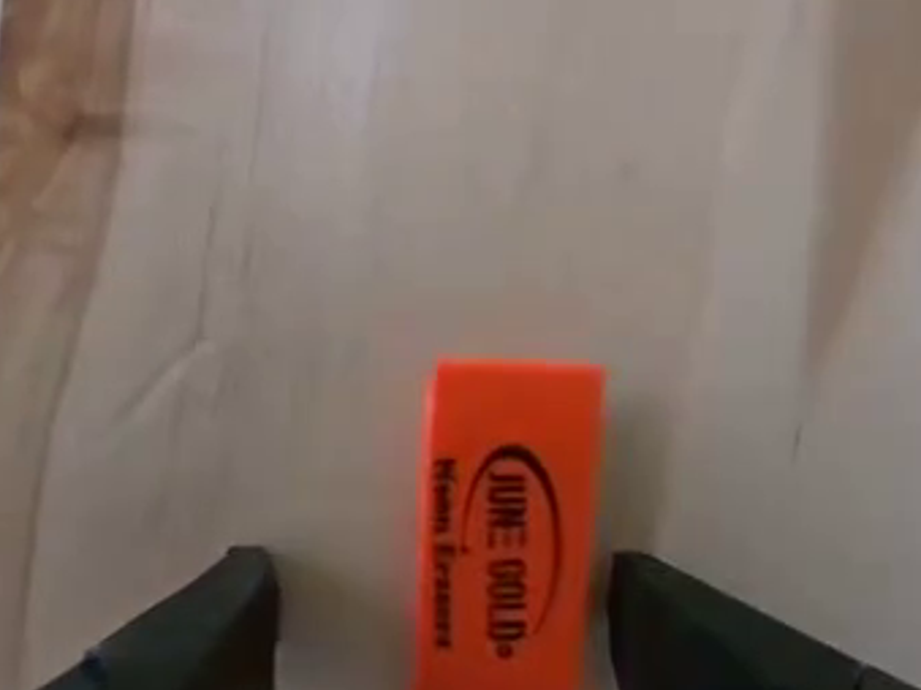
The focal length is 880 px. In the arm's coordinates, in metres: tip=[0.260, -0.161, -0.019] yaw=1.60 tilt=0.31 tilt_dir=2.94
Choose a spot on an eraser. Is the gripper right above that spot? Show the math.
Eraser: pixel (512, 550)
Going straight down, the gripper lands at: (460, 595)
Gap right in the picture ≈ 0.005 m
Gap up in the picture ≈ 0.006 m
Picture right, in the arm's axes = (cos(yaw), sin(yaw)) = (cos(1.60), sin(1.60)) = (-0.029, 1.000)
Picture up, in the arm's axes = (-sin(yaw), cos(yaw)) = (-1.000, -0.029)
Move = gap right × picture right + gap up × picture up = 0.005 × (-0.029, 1.000) + 0.006 × (-1.000, -0.029) = (-0.006, 0.005) m
Target = tip + move = (0.260, -0.161) + (-0.006, 0.005) = (0.254, -0.156) m
Distance to move = √((-0.006)² + 0.005²) = 0.008 m
Lined up (within 0.02 m)? 0.008 < 0.02, so yes
